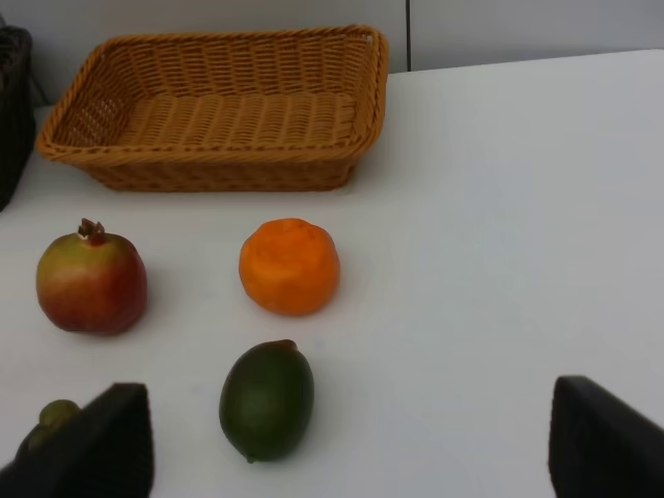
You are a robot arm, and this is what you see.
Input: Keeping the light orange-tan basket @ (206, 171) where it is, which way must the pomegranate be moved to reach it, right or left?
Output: Right.
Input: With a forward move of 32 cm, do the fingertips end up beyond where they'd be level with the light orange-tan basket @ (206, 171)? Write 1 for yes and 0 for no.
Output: 0
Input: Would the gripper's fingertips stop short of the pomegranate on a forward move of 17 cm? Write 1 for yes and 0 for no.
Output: 1
